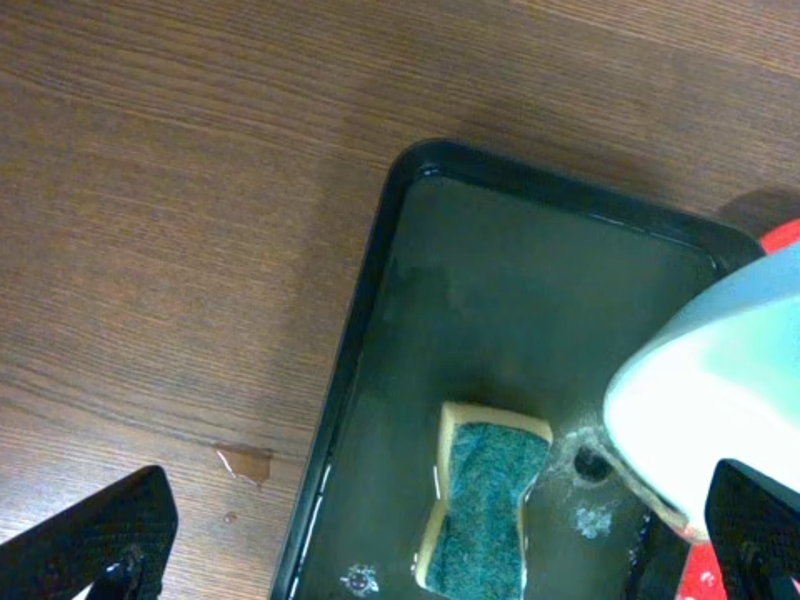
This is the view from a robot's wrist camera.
Q1. For someone being photographed and looking back at this camera, is the dark tray at 530,272 on their right or left? Answer in JSON.
A1. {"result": "left"}

Q2. Which vertical line of a 3x3 composition grid lies farther from the dark tray at 530,272: left or right? Answer in JSON.
A2. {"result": "left"}

